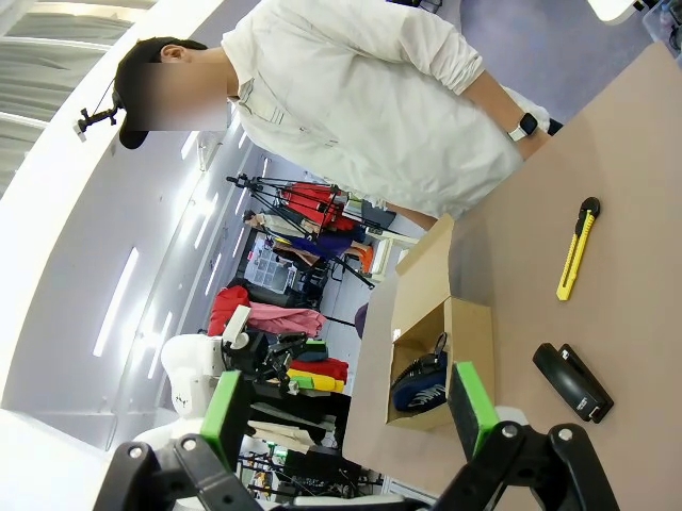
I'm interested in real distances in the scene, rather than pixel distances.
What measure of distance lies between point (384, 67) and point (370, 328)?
86.1 centimetres

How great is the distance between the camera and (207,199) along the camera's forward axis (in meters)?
4.982

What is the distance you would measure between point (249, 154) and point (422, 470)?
5.468 meters

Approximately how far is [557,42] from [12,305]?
11.843ft

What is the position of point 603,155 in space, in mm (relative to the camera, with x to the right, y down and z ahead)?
(369, -150, 441)

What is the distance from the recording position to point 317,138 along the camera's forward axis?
2.538ft

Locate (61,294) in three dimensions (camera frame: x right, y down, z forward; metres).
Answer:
(-1.988, 0.228, 2.223)

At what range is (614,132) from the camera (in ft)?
1.391

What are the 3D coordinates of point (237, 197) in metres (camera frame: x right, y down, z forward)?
(-1.541, -0.955, 5.486)

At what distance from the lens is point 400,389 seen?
657 millimetres

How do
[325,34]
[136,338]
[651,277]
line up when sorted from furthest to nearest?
[136,338] > [325,34] > [651,277]

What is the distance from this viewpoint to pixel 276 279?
5.664m

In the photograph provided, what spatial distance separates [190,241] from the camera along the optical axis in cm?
491.7

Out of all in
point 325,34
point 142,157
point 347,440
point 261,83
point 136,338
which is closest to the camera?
point 325,34

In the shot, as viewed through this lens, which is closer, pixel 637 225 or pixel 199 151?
pixel 637 225

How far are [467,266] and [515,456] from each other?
716 millimetres

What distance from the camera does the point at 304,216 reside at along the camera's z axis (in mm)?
4363

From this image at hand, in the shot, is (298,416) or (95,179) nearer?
(298,416)

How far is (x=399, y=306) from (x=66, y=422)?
3078 mm

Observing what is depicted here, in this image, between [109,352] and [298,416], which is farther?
[109,352]

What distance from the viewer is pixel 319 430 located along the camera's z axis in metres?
2.142

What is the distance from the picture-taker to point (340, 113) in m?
0.691

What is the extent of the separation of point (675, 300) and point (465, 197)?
0.558 m
